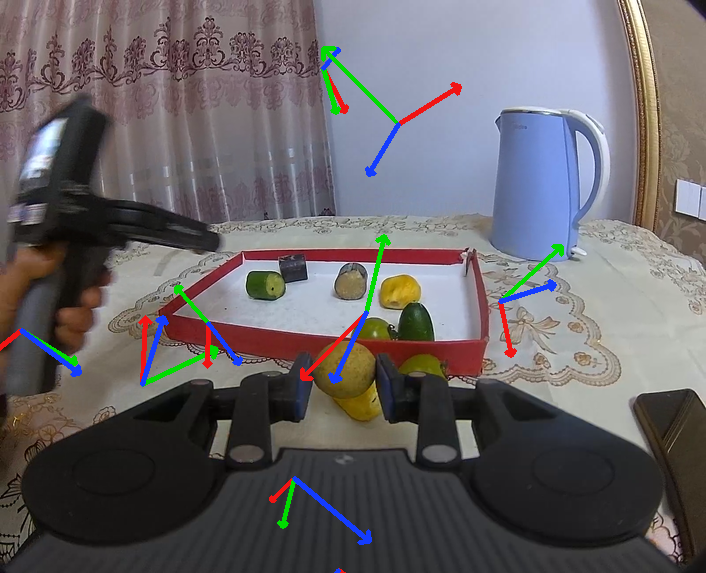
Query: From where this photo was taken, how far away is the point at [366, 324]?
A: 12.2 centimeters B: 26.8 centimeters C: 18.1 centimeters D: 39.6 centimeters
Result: B
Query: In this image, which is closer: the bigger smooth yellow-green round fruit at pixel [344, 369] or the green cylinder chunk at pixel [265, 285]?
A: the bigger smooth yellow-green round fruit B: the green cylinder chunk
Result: A
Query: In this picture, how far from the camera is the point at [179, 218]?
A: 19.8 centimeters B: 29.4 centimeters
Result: A
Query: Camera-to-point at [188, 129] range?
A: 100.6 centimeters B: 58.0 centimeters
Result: A
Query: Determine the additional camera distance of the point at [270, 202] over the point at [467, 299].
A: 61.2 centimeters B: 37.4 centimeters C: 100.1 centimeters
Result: C
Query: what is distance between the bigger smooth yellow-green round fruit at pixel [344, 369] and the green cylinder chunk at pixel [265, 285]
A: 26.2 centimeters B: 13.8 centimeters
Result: A
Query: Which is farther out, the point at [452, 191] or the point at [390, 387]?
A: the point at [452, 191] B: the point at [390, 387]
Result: A
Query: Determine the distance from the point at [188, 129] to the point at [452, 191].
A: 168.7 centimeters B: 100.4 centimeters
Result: B
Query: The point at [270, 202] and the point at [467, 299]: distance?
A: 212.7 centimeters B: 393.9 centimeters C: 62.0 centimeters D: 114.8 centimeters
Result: D
